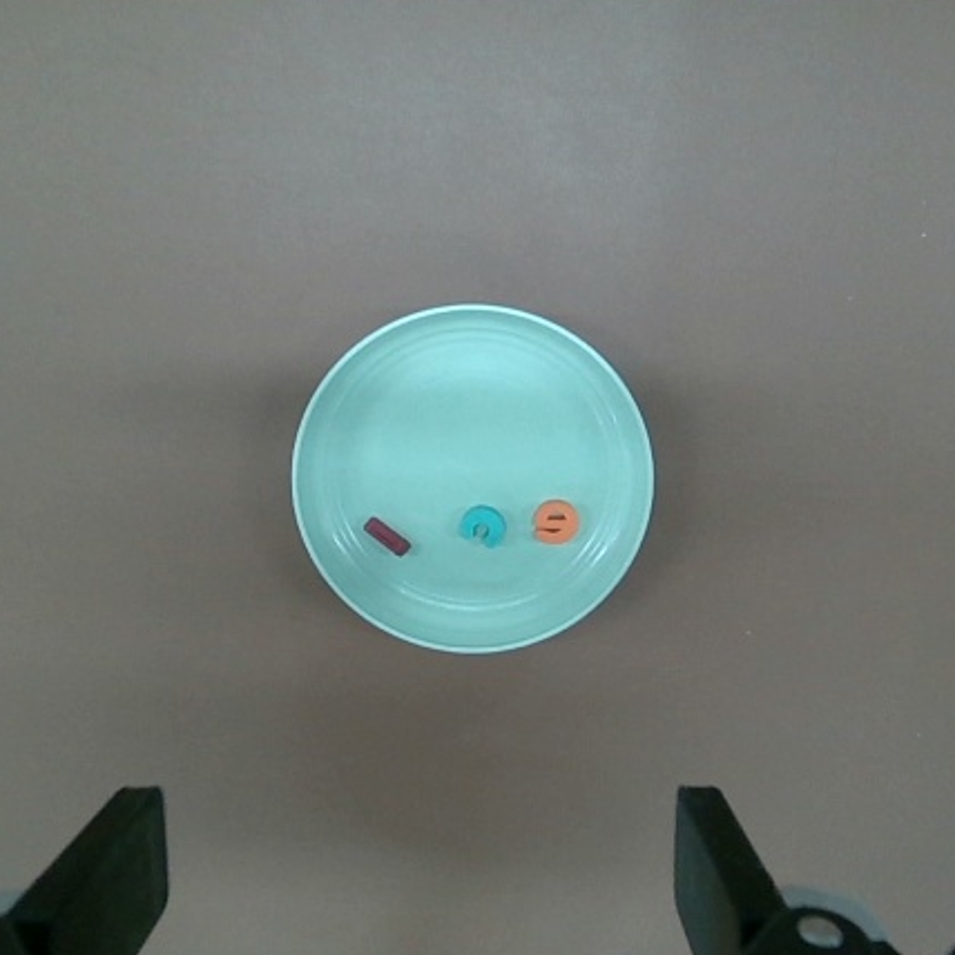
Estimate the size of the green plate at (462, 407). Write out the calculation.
Real size: about 19.6 cm
Edge pixels: (293, 479), (652, 479)
Size in pixels = 652 - 293 = 359 px
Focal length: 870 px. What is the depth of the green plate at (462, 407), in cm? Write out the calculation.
Distance = focal length * real size / size in pixels = 870 * 19.6 / 359 = 47.5 cm
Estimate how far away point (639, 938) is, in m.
0.581
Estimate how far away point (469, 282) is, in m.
0.470
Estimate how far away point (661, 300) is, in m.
0.472
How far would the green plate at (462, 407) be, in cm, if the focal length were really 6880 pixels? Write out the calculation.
Distance = focal length * real size / size in pixels = 6880 * 19.6 / 359 = 375.6 cm
